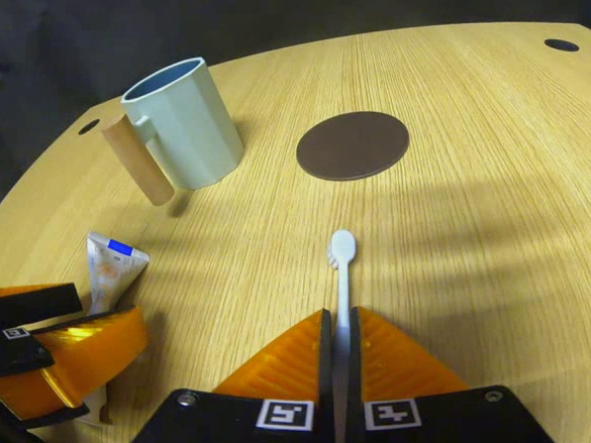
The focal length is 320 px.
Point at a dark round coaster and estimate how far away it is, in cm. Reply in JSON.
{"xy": [353, 145], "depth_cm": 23.1}
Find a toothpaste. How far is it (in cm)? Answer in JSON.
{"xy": [118, 261], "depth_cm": 15.6}
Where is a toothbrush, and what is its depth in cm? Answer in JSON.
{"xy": [343, 241], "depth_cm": 16.2}
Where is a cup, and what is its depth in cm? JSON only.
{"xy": [177, 145], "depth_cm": 20.5}
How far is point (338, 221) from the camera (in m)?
0.18
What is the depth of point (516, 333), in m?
0.11
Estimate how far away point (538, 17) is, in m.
0.38
